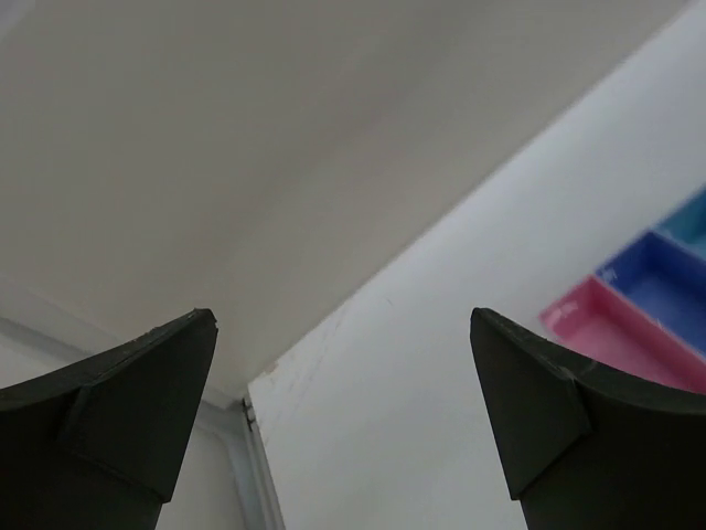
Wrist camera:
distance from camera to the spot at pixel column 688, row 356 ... 14.9 in.
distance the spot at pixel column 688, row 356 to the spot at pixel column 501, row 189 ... 14.7 in.
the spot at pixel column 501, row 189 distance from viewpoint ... 26.9 in.
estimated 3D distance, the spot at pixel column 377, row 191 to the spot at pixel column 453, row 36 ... 8.7 in.
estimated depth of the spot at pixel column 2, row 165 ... 16.9 in.
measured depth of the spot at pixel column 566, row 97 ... 26.6 in.
